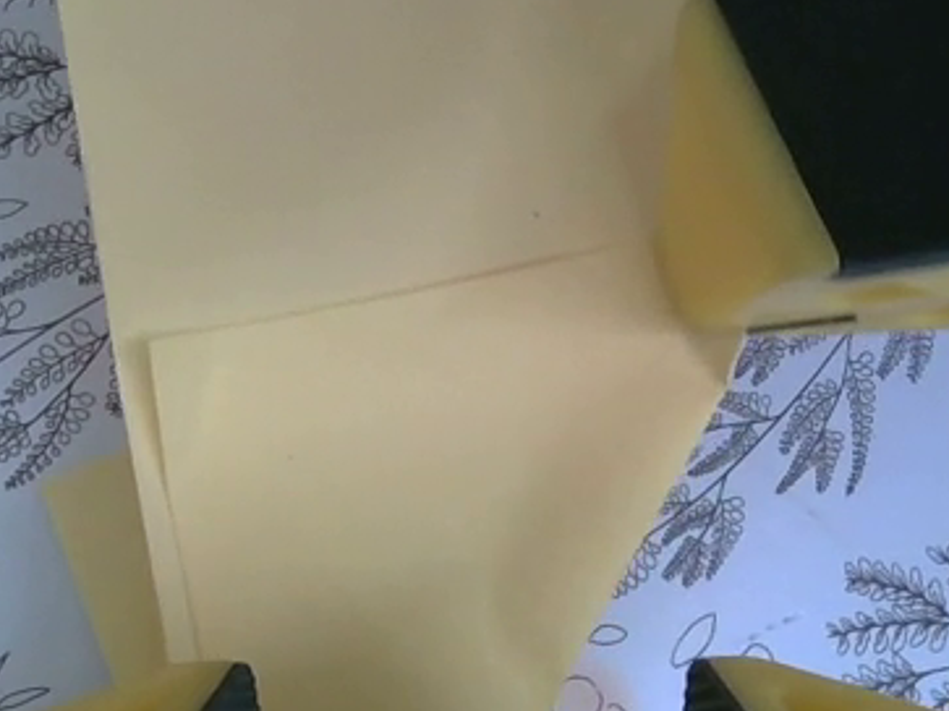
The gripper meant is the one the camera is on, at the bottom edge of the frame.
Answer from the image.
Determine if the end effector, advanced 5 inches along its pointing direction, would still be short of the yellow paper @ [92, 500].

no

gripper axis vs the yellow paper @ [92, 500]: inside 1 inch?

no

